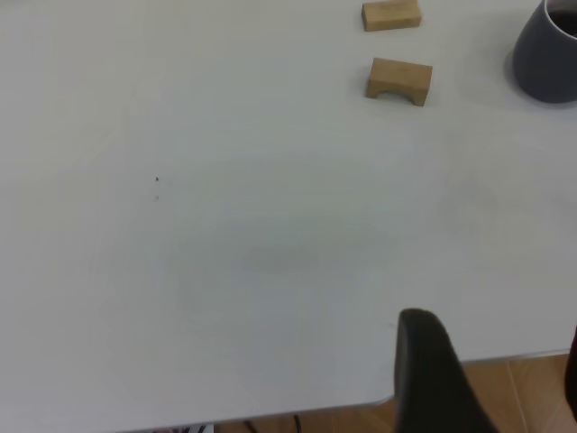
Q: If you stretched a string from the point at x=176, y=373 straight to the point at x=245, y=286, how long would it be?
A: approx. 3.7 inches
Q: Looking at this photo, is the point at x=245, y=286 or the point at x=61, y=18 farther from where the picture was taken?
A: the point at x=61, y=18
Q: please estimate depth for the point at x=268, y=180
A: approx. 21.7 inches
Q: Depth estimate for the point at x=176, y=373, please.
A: approx. 18.4 inches
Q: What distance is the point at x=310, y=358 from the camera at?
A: approx. 18.5 inches
